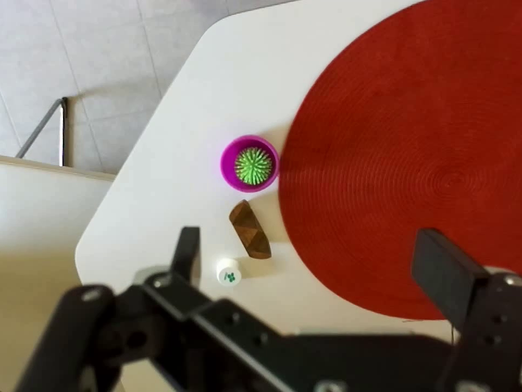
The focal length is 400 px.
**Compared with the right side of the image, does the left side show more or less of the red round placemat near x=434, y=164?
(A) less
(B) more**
A

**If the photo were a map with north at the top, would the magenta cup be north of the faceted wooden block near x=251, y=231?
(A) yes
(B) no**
A

